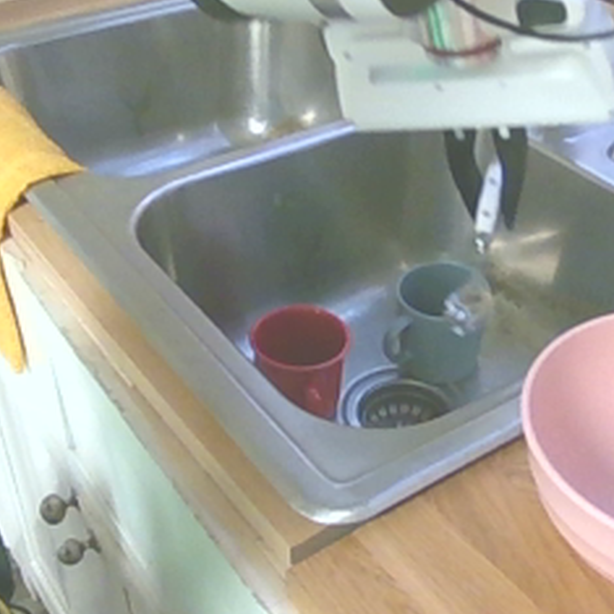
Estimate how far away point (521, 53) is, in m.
0.660
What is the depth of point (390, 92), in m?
0.710
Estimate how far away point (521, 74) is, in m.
0.667
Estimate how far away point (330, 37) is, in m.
0.696
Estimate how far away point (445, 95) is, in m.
0.697
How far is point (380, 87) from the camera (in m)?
0.710
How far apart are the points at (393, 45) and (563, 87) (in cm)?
11.5
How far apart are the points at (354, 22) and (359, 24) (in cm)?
0.5
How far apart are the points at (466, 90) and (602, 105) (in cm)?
9.0
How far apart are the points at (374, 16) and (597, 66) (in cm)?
15.0
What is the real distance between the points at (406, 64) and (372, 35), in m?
0.030
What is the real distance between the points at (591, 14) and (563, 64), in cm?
3.6
